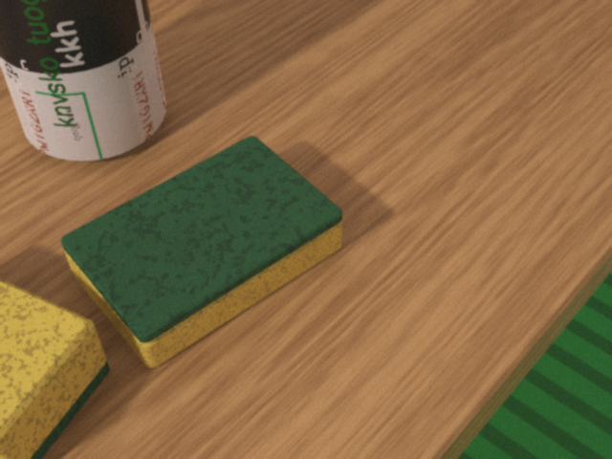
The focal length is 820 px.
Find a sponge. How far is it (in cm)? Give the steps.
Location: (202, 247)
Edges: (100, 307), (302, 177)
Span in pixels = √((302 - 100)² + (307 - 177)²) = 240 px
Physical span ≈ 10.4 cm
Depth = focal length × physical span / span in pixels = 820 × 10.4 / 240 = 35.5 cm
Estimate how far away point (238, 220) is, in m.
0.348
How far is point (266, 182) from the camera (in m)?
0.363
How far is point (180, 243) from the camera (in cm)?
34.0
